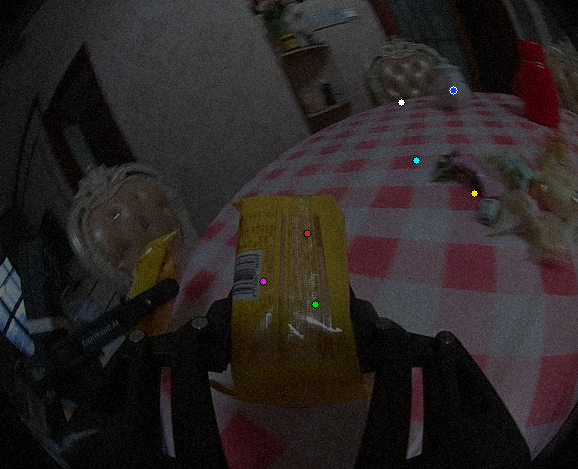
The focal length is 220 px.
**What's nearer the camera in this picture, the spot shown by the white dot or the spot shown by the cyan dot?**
the spot shown by the cyan dot

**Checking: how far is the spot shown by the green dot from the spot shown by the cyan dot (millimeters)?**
352 mm

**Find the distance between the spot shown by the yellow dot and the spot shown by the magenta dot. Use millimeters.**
280 mm

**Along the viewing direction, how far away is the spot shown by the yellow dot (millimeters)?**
213 mm

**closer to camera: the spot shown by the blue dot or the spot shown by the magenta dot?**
the spot shown by the magenta dot

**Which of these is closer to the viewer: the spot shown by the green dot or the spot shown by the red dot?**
the spot shown by the green dot

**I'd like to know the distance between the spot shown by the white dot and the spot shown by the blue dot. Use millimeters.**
323 mm

